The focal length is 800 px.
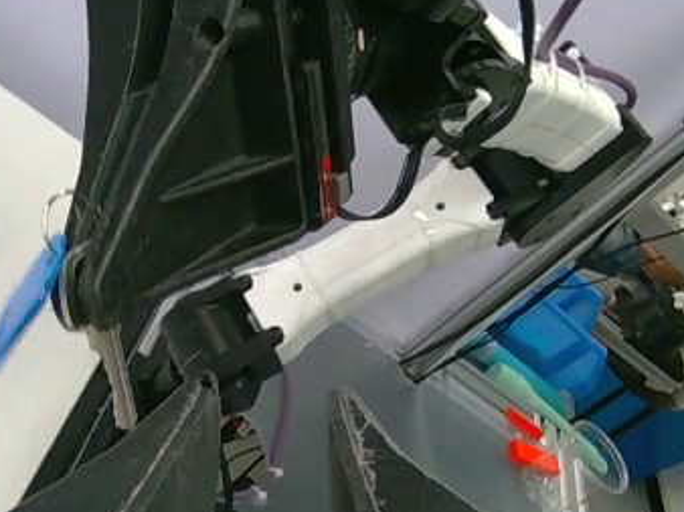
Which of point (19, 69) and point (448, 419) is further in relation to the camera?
point (448, 419)

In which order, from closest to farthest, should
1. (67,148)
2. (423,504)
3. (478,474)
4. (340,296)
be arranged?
1. (423,504)
2. (340,296)
3. (67,148)
4. (478,474)

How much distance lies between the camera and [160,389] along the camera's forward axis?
601mm

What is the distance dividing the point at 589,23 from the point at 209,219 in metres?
0.578

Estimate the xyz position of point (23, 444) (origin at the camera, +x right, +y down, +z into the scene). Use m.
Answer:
(-0.231, 0.136, 0.555)

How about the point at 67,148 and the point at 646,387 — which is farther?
the point at 646,387

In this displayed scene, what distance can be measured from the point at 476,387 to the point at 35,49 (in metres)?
0.639

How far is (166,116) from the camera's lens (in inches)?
7.85

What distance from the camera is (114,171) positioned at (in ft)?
0.654

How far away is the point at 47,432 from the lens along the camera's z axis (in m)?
0.573

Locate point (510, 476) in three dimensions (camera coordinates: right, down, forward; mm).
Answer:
(197, 258, 929)

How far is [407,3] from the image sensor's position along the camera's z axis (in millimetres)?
296

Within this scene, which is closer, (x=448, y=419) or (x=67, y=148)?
(x=67, y=148)

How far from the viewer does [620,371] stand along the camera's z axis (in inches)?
58.91

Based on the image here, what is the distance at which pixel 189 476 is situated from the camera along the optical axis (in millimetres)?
110

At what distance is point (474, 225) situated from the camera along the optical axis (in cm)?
57.0

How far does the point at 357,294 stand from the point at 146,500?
1.583 feet

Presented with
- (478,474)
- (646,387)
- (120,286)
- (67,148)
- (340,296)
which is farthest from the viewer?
(646,387)

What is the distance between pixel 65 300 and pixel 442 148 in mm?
224

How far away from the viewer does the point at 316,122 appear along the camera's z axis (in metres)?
0.236

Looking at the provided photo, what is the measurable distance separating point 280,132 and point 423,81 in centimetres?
12.9

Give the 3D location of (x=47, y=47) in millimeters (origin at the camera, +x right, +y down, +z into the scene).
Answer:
(-298, -210, 800)

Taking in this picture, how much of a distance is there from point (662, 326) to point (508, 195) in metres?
1.012
